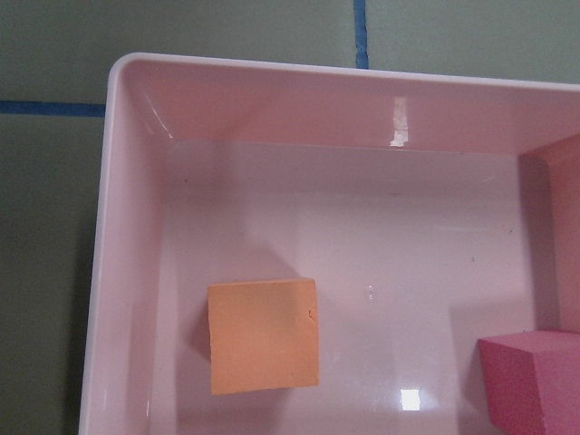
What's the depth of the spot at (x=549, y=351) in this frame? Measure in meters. 0.259 meters
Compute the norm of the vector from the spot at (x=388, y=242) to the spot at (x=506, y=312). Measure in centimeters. 10.5 centimeters
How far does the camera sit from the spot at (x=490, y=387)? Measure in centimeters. 30.2 centimeters
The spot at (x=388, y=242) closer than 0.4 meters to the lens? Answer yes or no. yes
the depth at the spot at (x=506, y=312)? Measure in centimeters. 32.2 centimeters
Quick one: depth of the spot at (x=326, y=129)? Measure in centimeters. 29.5 centimeters
